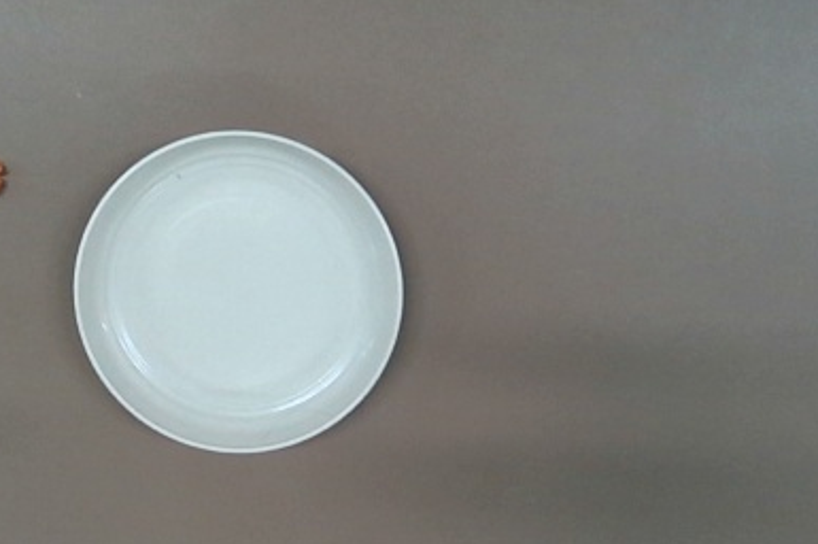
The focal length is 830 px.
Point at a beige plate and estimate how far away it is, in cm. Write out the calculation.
Pixel: (239, 292)
Endpoints: (90, 218), (386, 366)
Span in the image = √((386 - 90)² + (366 - 218)²) = 331 px
Actual span ≈ 20.1 cm
Depth = focal length · actual span / span in the image = 830 · 20.1 / 331 = 50.4 cm
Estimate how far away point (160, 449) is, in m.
0.55
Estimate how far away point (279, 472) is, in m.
0.55
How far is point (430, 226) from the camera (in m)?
0.51
